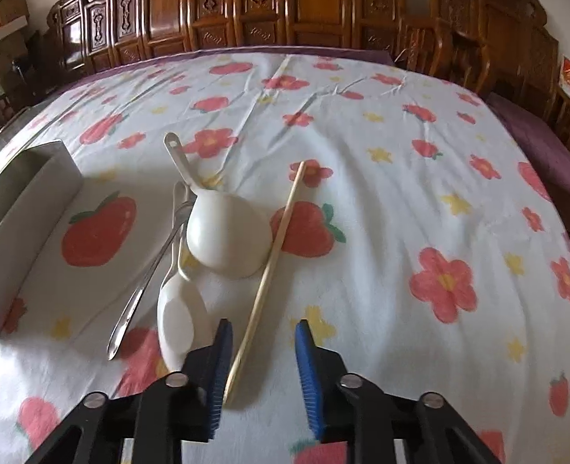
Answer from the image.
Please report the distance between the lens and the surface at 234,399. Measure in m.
From the viewpoint of this photo, the surface at 234,399 is 0.119 m away.

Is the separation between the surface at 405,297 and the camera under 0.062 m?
No.

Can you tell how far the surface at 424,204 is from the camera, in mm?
In this image, the depth of the surface at 424,204 is roughly 206 mm.

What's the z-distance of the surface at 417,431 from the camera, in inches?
The distance between the lens and the surface at 417,431 is 2.2 in.

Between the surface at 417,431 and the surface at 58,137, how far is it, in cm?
A string stretched from the surface at 58,137 to the surface at 417,431 would measure 55.3 cm.

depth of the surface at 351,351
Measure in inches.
From the viewpoint of this photo, the surface at 351,351 is 5.3 in away.

